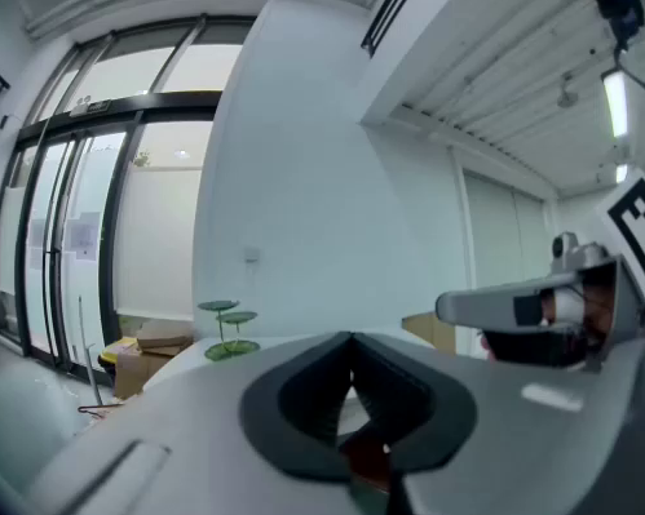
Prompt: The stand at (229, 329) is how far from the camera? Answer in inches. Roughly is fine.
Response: Depth: 45 in.

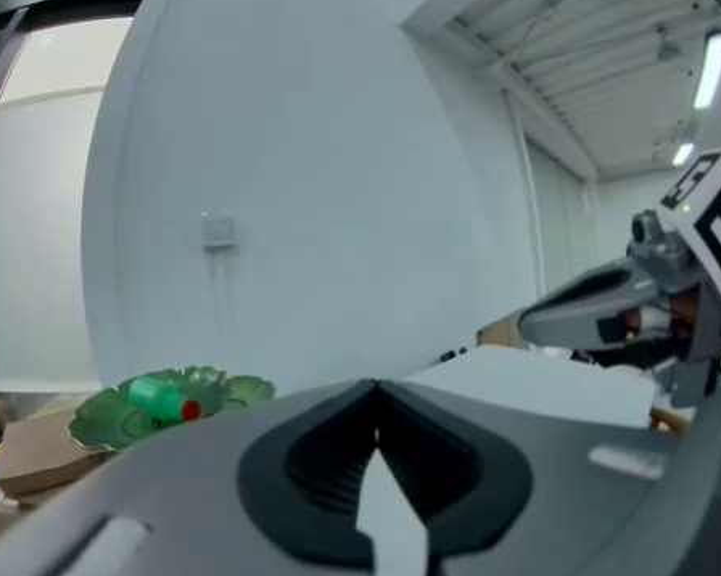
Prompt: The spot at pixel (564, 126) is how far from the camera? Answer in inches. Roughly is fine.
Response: Depth: 80 in.

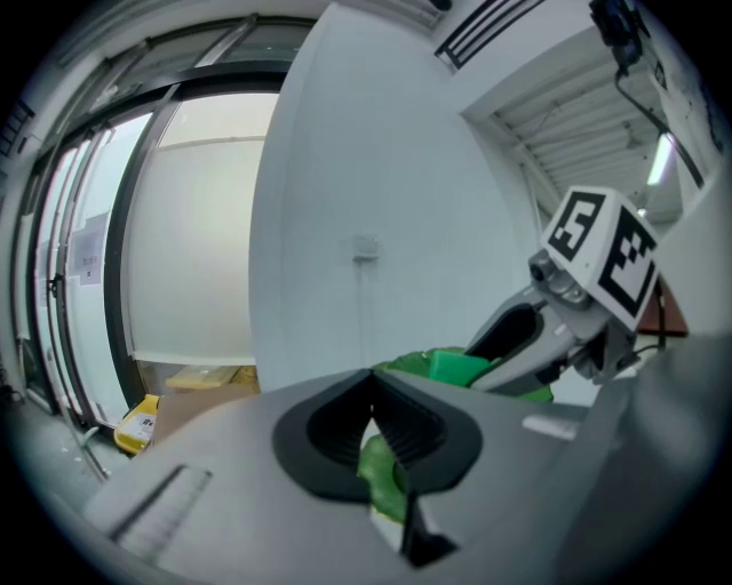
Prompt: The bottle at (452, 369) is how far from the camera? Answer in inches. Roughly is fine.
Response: Depth: 6 in.

